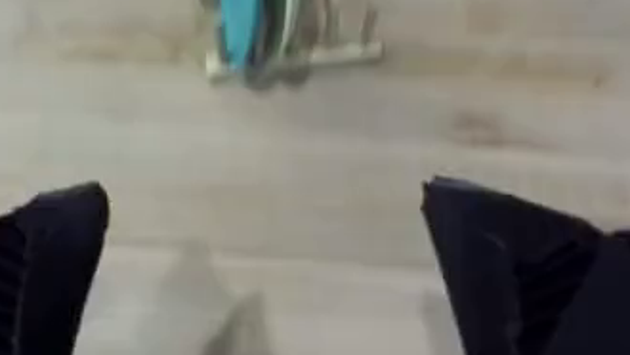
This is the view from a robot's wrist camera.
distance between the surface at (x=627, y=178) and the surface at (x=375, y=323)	20.4 centimeters.
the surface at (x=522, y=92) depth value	51.5 centimeters.
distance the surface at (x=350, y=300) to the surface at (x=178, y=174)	14.2 centimeters.
